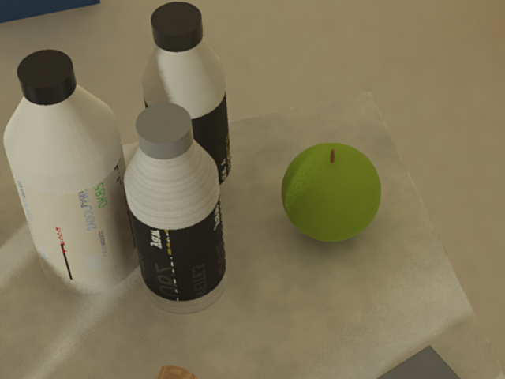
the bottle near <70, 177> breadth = 6.4 centimeters
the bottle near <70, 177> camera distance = 60.2 centimeters
